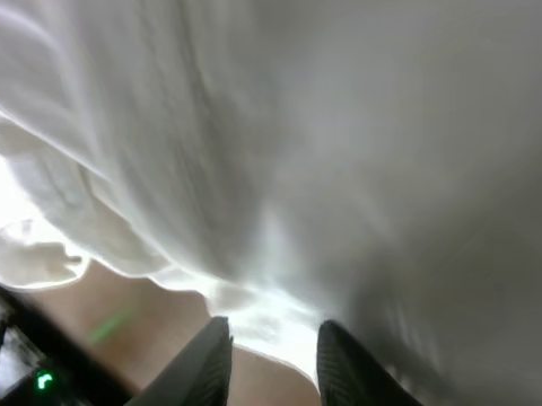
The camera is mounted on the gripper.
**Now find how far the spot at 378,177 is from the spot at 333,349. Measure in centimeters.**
Approximately 3.7 cm

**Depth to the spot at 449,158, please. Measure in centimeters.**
Approximately 7.0 cm

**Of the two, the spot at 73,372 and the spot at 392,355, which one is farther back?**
The spot at 73,372

